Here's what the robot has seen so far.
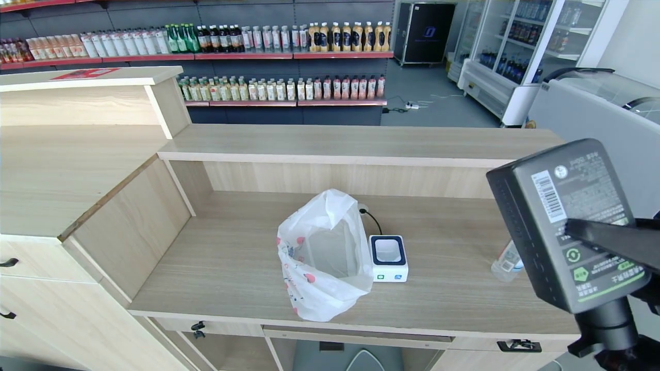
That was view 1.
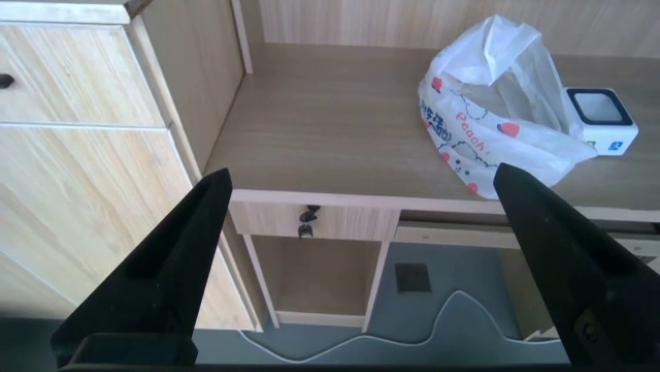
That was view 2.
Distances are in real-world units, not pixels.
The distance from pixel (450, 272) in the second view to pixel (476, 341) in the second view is 22.0cm.
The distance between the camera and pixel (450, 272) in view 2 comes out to 114.0cm.
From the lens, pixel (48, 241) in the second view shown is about 63.9cm away.
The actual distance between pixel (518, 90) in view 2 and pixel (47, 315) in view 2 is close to 134.9cm.
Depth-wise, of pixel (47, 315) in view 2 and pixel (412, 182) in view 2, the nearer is pixel (412, 182) in view 2.
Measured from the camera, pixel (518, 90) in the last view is 59.4cm away.
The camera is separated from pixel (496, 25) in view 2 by 57.7cm.
